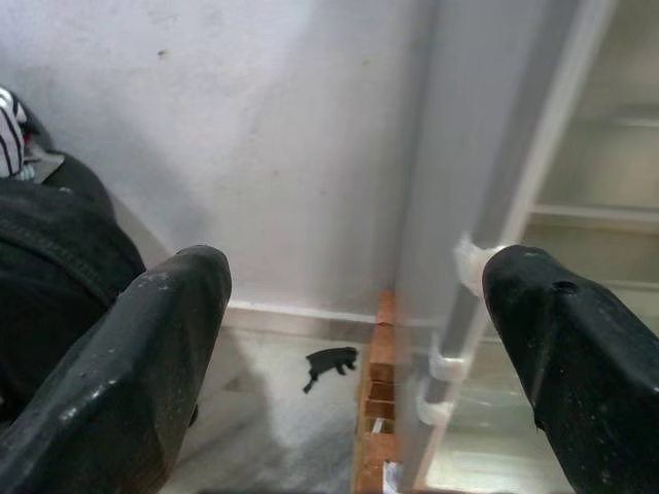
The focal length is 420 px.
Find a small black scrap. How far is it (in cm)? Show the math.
Location: (327, 359)
Edges: (309, 372), (356, 351)
Apparent size = sqrt((356 - 309)**2 + (372 - 351)**2) = 51 px
Physical size ~ 12.4 cm
Distance from the camera = focal length * physical size / apparent size = 420 * 12.4 / 51 = 102.1 cm
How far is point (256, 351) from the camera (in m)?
0.999
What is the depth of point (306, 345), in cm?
101.5
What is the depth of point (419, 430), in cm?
47.5
